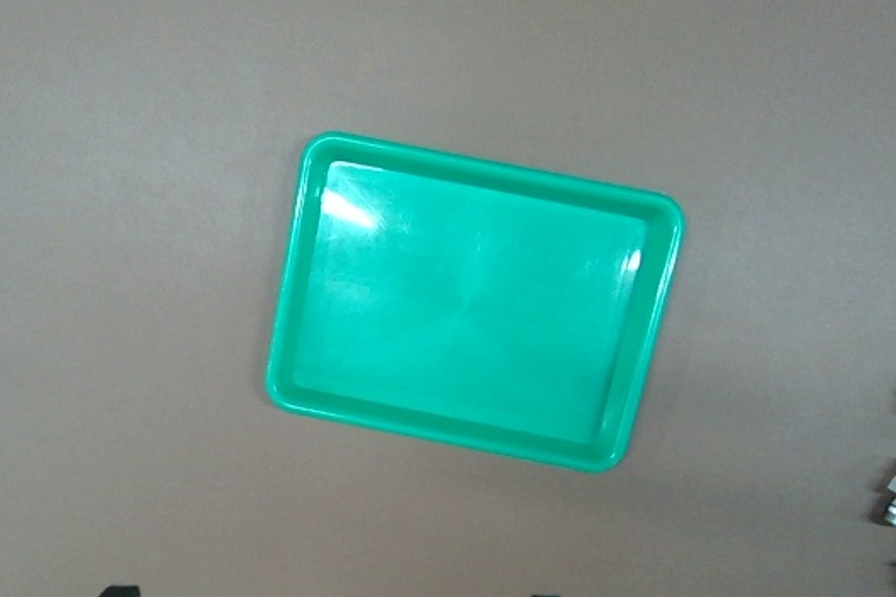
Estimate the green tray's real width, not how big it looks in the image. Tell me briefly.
The breadth of the green tray is about 339 mm.
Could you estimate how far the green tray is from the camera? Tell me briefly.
The green tray has a depth from the camera of 606 mm.
